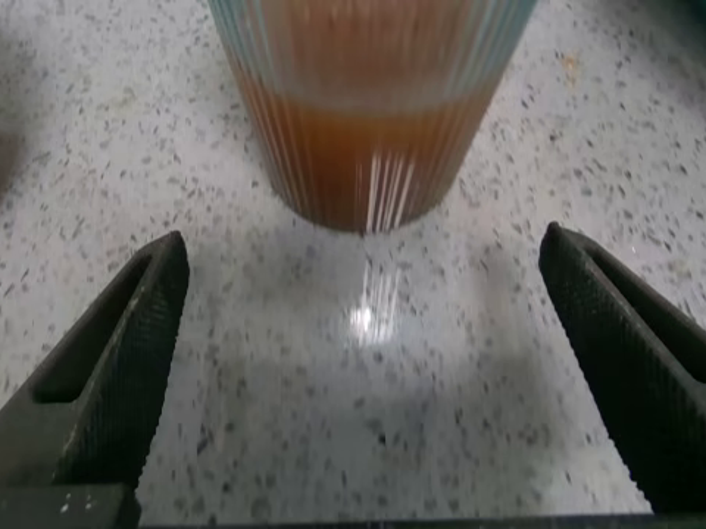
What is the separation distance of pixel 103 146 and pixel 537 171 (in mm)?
162

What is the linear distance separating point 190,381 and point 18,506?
0.268ft

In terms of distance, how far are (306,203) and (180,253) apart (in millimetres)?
47

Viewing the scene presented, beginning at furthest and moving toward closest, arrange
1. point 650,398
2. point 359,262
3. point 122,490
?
1. point 359,262
2. point 650,398
3. point 122,490

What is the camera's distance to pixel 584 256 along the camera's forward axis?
0.107 m

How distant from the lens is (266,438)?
0.131 metres

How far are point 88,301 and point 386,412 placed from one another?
9.9 cm

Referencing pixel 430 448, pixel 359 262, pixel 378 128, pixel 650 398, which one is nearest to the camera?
pixel 650 398

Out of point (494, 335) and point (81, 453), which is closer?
point (81, 453)

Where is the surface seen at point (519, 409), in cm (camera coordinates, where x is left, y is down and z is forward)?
(-4.7, 4.1, 13.6)

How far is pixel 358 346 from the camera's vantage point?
0.143 meters

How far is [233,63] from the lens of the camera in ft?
0.374

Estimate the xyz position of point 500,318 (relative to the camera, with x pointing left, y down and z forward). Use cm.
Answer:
(-4.5, 1.6, 14.8)

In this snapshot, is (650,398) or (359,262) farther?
(359,262)

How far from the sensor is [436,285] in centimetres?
15.2

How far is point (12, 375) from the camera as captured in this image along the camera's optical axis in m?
0.136

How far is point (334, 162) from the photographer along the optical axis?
123mm

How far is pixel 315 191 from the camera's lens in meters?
0.140

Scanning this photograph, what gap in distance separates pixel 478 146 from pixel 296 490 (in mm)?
131

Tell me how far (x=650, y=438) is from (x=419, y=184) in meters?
0.082

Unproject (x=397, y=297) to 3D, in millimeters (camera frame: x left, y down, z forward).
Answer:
(-14, 10, 150)

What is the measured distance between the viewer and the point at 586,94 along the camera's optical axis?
7.45 inches
